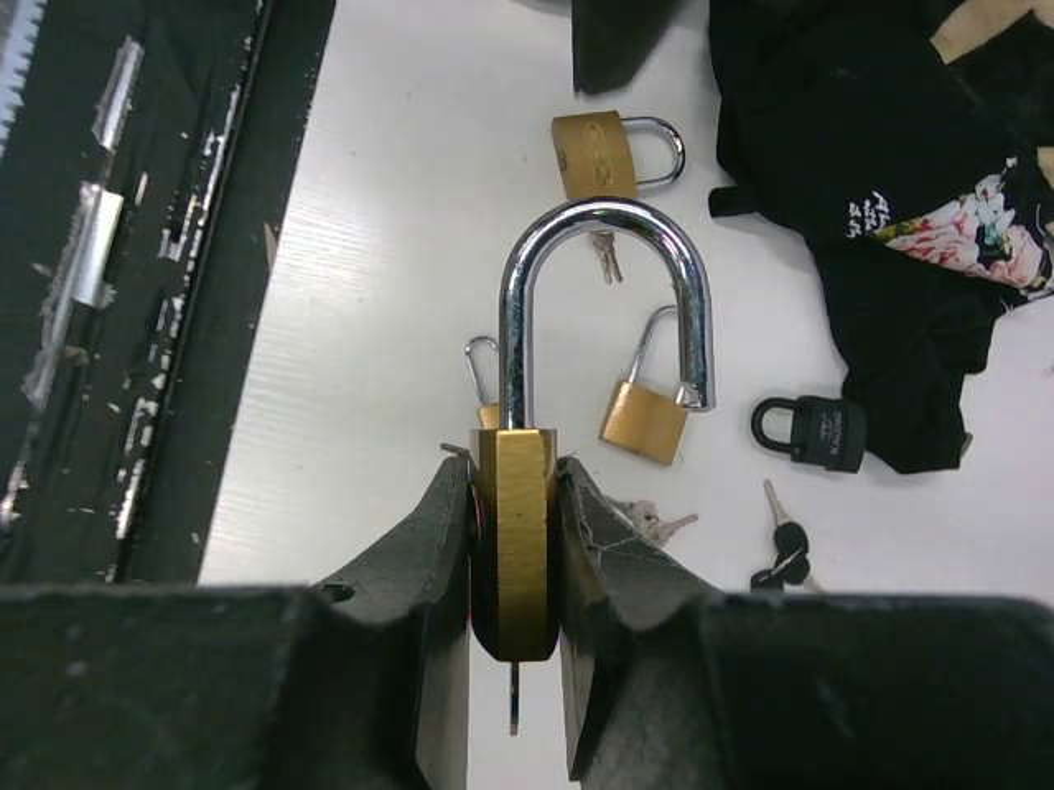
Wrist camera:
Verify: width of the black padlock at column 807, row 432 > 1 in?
yes
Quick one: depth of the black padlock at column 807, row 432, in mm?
Depth: 482 mm.
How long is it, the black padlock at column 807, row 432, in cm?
Roughly 8.9 cm.
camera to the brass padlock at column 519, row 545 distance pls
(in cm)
10.7 cm from the camera.
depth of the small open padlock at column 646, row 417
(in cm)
The small open padlock at column 646, row 417 sits about 45.5 cm away.
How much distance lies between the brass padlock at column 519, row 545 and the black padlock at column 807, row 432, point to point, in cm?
~43.1 cm
